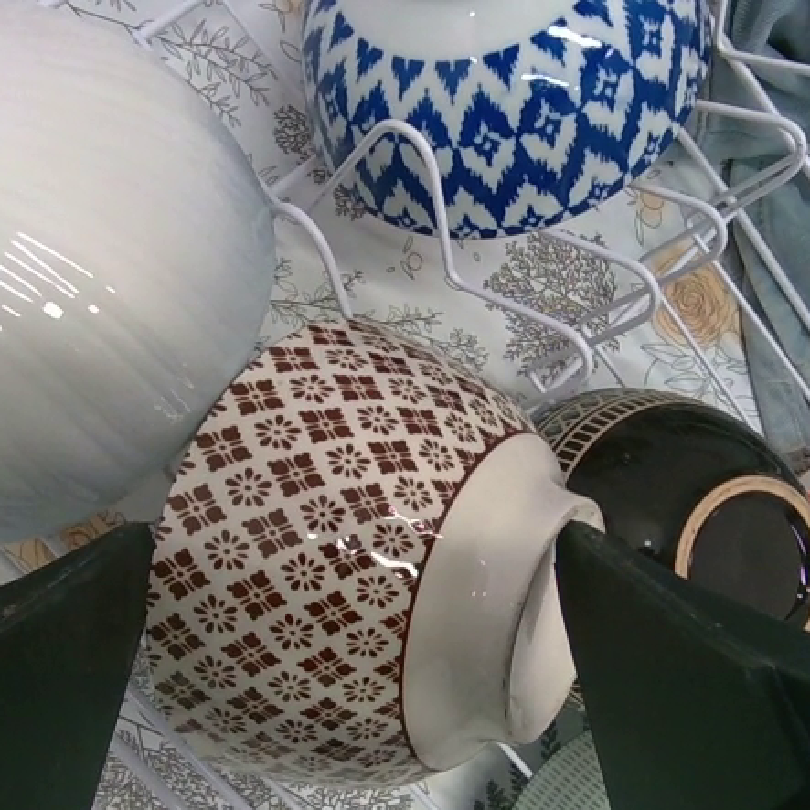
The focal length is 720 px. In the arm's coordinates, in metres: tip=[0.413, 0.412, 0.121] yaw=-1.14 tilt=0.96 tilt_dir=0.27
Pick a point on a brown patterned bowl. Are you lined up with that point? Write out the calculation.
Brown patterned bowl: pixel (355, 613)
Going straight down, the gripper lands at: (352, 539)
Offset right in the picture: about -0.004 m
Offset up in the picture: about -0.013 m
Picture right, in the arm's axes = (cos(yaw), sin(yaw)) = (cos(-1.14), sin(-1.14)) = (0.418, -0.909)
Picture up, in the arm's axes = (-sin(yaw), cos(yaw)) = (0.909, 0.418)
Move = offset right * picture right + offset up * picture up = -0.004 * (0.418, -0.909) + (-0.013) * (0.909, 0.418) = (-0.013, -0.002) m
Target = tip + move = (0.413, 0.412) + (-0.013, -0.002) = (0.400, 0.410) m
Length of the move = sqrt((-0.013)^2 + (-0.002)^2) = 0.013 m
Lined up (within 0.02 m)? 0.013 < 0.02, so yes
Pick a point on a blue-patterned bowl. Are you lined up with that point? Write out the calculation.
Blue-patterned bowl: pixel (547, 101)
Going straight down, the gripper lands at: (352, 539)
Offset right in the picture: about 0.045 m
Offset up in the picture: about 0.100 m
Picture right, in the arm's axes = (cos(yaw), sin(yaw)) = (cos(-1.14), sin(-1.14)) = (0.418, -0.909)
Picture up, in the arm's axes = (-sin(yaw), cos(yaw)) = (0.909, 0.418)
Move = offset right * picture right + offset up * picture up = 0.045 * (0.418, -0.909) + 0.100 * (0.909, 0.418) = (0.110, 0.001) m
Target = tip + move = (0.413, 0.412) + (0.110, 0.001) = (0.523, 0.413) m
Length of the move = sqrt(0.110^2 + 0.001^2) = 0.110 m
Lined up (within 0.02 m)? 0.110 >= 0.02, so no
